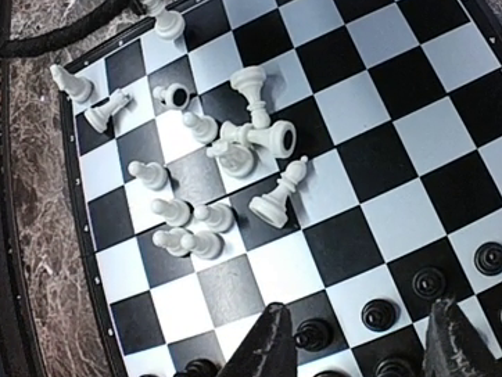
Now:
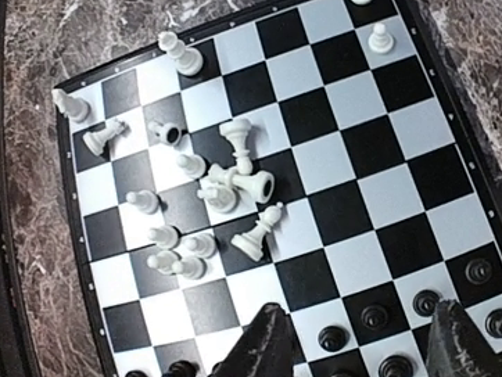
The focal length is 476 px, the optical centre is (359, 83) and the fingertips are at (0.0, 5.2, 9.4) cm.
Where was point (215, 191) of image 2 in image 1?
[225, 145]
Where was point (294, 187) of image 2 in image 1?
[320, 139]
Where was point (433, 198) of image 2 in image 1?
[484, 133]
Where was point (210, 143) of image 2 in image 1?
[222, 103]
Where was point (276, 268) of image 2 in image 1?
[305, 235]
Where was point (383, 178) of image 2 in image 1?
[423, 116]
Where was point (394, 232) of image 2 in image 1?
[442, 177]
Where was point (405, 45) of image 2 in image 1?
out of view
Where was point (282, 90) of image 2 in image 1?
[298, 36]
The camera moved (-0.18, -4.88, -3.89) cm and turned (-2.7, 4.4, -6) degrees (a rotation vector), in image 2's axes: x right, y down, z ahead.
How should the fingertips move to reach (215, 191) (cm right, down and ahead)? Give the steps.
Same point in image 1: (225, 145)
Lens distortion: small
Corrected for the turn = (225, 145) rotated by (2.7, -4.4, 6) degrees = (181, 107)
Disparity in y = 107 − 191 = -84 px
Pixels from centre = 107 − 83 = 24 px
Depth = (focal length × move down − pixels from centre × move ahead) / disparity = (476 × (-4.88) − 24 × (-3.89)) / (-84) = (-2322.88 − (-93.36)) / (-84) = -2229.52 / (-84) = 26.5 cm
Right of the camera ≈ -8.4 cm
Down from the camera ≈ 6.3 cm
Offset = (right, down, depth) − fingertips = (-8.4, 6.3, 26.5) − (0.0, 5.2, 9.4) = (-8.4, 1.1, 17.1) cm
Between the fingers? no
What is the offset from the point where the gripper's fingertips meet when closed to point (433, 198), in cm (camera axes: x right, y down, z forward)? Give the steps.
Same point in image 1: (484, 133)
Lens distortion: small
Corrected for the turn = (484, 133) rotated by (2.7, -4.4, 6) degrees = (441, 120)
Disparity in y = 120 − 198 = -78 px
Pixels from centre = 120 − 83 = 37 px
Depth = (focal length × move down − pixels from centre × move ahead) / disparity = (476 × (-4.88) − 37 × (-3.89)) / (-78) = (-2322.88 − (-143.93)) / (-78) = -2178.95 / (-78) = 27.9 cm
Right of the camera ≈ 4.5 cm
Down from the camera ≈ 7.0 cm
Offset = (right, down, depth) − fingertips = (4.5, 7.0, 27.9) − (0.0, 5.2, 9.4) = (4.5, 1.8, 18.5) cm
Between the fingers? no
